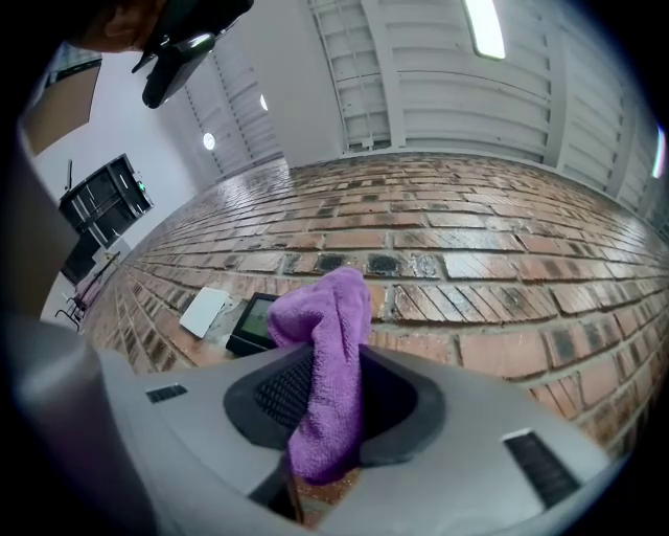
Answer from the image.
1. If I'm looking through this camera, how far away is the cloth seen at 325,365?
8.9 centimeters
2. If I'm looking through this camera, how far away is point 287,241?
32.2 centimeters
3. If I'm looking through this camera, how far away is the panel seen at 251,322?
18.2 centimeters
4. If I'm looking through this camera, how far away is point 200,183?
305.7 centimeters
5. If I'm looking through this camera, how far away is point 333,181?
54.1 centimeters
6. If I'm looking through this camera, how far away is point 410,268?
20.4 centimeters
